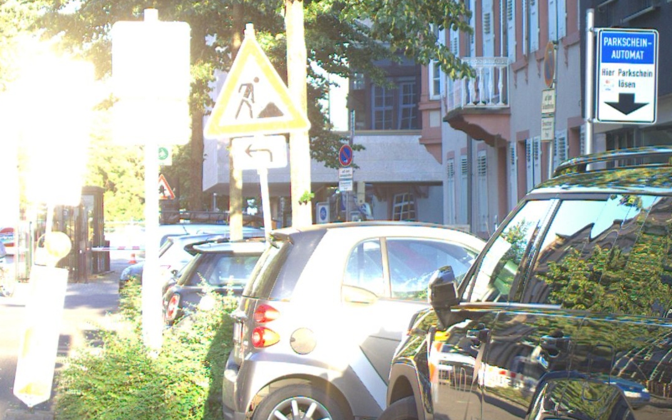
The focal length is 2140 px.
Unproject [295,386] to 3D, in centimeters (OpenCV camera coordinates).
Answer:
(-25, 107, 1311)

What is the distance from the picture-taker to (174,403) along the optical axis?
15.7m

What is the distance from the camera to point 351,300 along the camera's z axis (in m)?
13.0

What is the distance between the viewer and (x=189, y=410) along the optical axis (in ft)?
51.7

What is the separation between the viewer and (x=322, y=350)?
42.4 feet

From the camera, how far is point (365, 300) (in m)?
13.0

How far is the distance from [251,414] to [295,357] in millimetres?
494

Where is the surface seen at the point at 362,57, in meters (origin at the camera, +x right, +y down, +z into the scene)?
(0.54, -3.06, 43.63)

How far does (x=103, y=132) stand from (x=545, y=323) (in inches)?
395

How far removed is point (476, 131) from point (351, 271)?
3437 cm

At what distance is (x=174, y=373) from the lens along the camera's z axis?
1609 centimetres

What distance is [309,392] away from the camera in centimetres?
1283

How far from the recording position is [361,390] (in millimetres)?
12869

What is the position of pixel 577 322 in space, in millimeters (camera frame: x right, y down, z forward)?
(847, 393, 7533)

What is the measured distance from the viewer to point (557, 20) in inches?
1436
